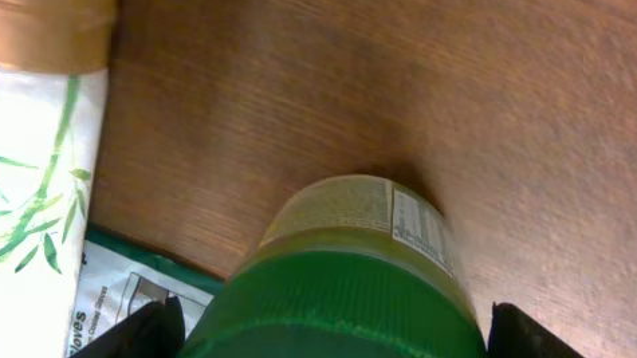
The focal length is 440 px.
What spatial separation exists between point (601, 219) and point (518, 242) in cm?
2.6

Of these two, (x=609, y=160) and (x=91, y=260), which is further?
(x=91, y=260)

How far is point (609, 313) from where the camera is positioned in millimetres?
147

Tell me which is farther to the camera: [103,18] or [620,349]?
[620,349]

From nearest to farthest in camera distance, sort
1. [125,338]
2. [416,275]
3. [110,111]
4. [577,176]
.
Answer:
[125,338]
[416,275]
[577,176]
[110,111]

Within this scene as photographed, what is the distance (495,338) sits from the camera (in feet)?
0.252

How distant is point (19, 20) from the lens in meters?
0.111

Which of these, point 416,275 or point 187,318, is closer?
point 416,275

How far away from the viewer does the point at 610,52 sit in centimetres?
12.5

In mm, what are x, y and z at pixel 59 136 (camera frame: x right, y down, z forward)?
(-77, -13, 128)

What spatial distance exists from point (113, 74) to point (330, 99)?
3.12 inches

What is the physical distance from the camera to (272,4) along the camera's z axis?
139 millimetres

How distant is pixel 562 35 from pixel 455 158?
4.8 cm

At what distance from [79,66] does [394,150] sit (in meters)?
0.099

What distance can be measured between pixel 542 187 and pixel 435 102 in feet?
0.145

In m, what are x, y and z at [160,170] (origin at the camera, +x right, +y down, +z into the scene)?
(-0.059, -0.003, 0.162)

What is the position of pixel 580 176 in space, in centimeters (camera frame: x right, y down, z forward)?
(8.3, -0.1, 13.6)

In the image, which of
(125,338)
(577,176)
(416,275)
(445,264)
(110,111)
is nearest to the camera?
(125,338)

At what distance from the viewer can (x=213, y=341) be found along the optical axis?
0.073m

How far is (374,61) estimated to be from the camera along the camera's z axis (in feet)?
0.452

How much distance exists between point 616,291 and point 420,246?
0.085 metres

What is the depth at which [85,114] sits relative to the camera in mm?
132

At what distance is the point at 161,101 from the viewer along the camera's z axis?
15.5 centimetres
